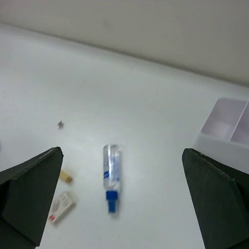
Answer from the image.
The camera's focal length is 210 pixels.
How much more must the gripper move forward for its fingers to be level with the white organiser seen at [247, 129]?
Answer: 0.172 m
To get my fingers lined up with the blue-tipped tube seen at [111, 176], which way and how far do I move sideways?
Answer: Left by 0.018 m
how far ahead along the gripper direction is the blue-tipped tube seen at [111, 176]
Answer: 0.094 m
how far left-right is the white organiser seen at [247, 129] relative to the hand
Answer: Right by 0.248 m
